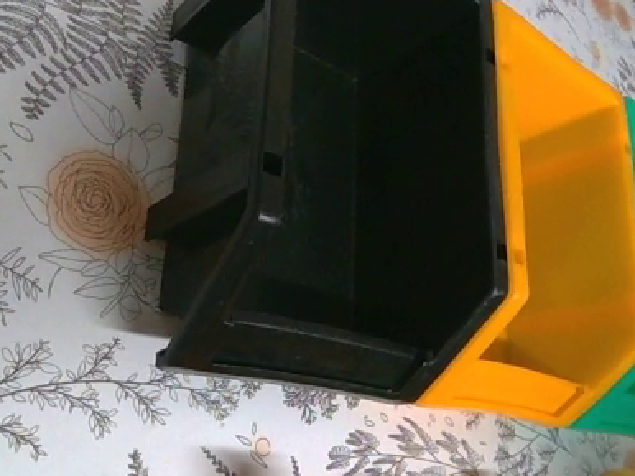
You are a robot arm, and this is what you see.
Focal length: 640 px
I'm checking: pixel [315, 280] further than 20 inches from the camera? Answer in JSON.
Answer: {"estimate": false}
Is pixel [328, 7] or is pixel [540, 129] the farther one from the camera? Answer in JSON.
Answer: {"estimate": "pixel [540, 129]"}
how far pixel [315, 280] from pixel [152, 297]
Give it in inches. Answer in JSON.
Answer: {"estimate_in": 3}
